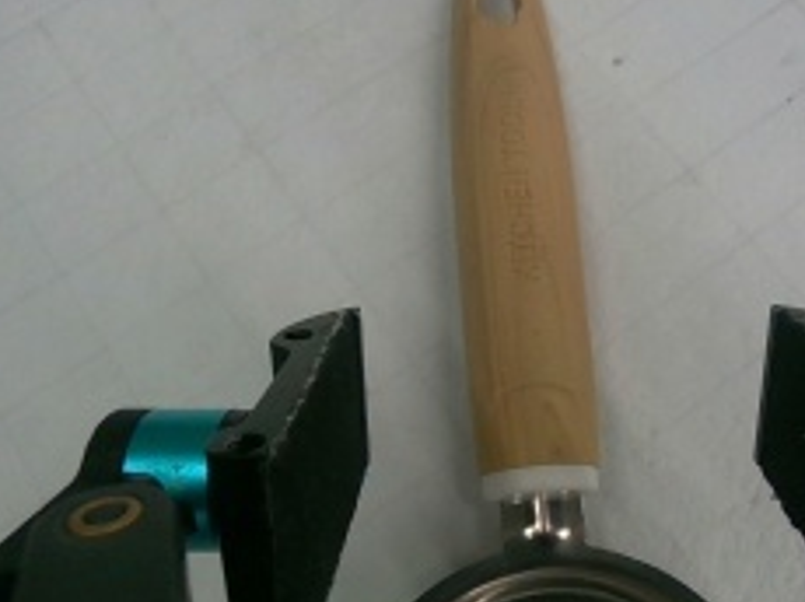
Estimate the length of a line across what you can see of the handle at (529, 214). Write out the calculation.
Physical size ≈ 2.2 cm
Opposite edges: (456, 222), (574, 210)
Size in the image = √((574 − 456)² + (222 − 210)²) = 119 px
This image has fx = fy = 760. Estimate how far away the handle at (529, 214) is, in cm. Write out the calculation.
Depth = focal length × physical size / size in the image = 760 × 2.2 / 119 = 14.1 cm
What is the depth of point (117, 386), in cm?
14.8
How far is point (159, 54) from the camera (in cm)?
17.0
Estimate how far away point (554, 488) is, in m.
0.13
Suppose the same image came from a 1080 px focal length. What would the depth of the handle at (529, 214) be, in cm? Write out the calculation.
Depth = focal length × physical size / size in the image = 1080 × 2.2 / 119 = 20.0 cm
